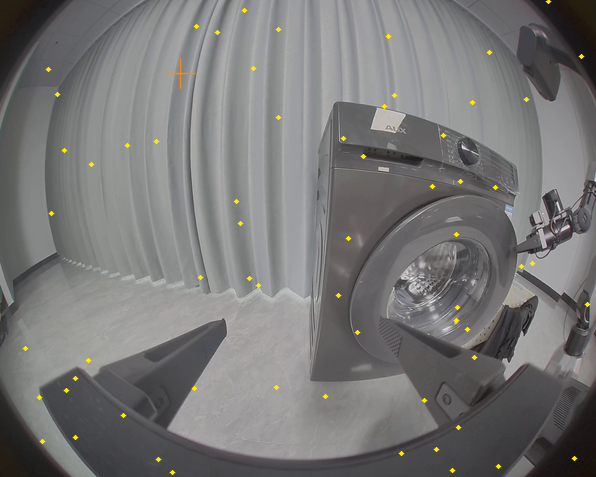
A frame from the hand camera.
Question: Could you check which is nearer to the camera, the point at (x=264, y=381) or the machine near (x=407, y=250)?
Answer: The machine near (x=407, y=250)

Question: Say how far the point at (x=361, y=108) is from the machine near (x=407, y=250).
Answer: 273 millimeters

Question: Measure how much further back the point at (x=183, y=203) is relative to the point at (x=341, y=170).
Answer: 532 millimeters

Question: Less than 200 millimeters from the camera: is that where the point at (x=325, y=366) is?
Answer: No

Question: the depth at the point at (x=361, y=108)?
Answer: 228 millimeters

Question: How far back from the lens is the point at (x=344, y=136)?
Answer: 238 millimeters

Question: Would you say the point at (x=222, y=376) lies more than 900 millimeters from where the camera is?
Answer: No

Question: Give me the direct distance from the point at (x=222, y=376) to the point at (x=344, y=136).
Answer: 841 millimeters

